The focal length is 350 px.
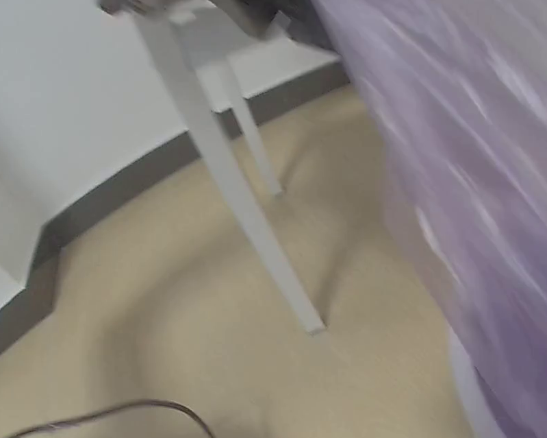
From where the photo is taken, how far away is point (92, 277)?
85.0 cm

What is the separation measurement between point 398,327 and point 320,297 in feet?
0.431

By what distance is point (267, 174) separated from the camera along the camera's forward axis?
74.2 centimetres

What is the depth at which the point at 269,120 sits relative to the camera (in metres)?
1.117

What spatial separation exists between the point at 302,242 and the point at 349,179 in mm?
193

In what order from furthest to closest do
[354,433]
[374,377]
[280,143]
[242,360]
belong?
[280,143]
[242,360]
[374,377]
[354,433]

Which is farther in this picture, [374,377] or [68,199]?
[68,199]

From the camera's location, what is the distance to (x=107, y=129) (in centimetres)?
99.2

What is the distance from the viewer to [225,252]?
2.273 feet

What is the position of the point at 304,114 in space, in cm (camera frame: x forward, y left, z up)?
(106.6, -8.4, 30.8)

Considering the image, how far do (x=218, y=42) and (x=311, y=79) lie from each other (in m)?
0.899

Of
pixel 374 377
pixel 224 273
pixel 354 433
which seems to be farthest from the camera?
pixel 224 273

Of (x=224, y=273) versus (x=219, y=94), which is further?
(x=219, y=94)

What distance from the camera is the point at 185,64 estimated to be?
278mm

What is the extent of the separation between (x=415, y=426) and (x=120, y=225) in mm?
898

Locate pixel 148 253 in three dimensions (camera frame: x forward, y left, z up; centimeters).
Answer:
(81.1, 28.1, -7.0)

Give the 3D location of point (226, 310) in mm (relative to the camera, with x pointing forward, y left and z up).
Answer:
(571, 79, -143)

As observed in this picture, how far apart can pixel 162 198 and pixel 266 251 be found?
0.687 meters

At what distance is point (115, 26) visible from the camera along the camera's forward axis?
0.881 metres

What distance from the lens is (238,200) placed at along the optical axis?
0.346m

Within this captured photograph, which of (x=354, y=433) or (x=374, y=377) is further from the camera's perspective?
(x=374, y=377)

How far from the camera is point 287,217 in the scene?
0.698m

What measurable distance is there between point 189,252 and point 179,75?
0.504m
